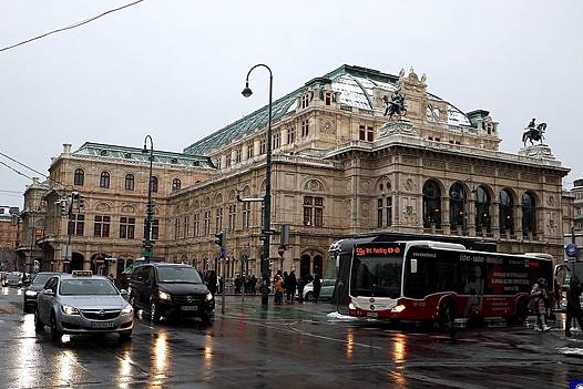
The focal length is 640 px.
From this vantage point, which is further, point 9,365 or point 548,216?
point 548,216

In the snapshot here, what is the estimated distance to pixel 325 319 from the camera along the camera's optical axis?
2555cm

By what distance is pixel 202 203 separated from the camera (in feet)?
248

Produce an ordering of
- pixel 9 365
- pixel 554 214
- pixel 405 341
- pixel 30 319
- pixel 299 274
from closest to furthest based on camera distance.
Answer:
pixel 9 365, pixel 405 341, pixel 30 319, pixel 299 274, pixel 554 214

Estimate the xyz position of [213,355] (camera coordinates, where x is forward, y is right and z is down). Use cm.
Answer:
(1285, -158, 325)

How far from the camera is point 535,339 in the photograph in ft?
63.8

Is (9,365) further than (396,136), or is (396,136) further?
(396,136)

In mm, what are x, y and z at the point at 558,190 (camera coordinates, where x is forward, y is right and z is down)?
(69270, 28916, -483)

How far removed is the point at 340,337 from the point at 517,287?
1087 centimetres

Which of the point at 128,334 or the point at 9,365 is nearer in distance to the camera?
the point at 9,365

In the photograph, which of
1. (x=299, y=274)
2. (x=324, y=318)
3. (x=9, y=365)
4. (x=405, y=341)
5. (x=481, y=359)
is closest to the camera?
(x=9, y=365)

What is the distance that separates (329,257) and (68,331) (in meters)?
25.9

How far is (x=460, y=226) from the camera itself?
62.8 metres

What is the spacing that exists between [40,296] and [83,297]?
8.56 ft

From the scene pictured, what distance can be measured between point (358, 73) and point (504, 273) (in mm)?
53625

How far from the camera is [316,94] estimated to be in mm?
66888

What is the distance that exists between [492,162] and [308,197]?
1963 cm

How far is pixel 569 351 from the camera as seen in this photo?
15708mm

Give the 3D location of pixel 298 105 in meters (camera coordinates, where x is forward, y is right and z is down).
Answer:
(70.18, 0.79, -9.77)

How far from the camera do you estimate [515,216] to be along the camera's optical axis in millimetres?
65903

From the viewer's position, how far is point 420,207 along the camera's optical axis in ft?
192

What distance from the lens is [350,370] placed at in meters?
11.4

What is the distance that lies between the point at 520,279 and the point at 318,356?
50.1 feet
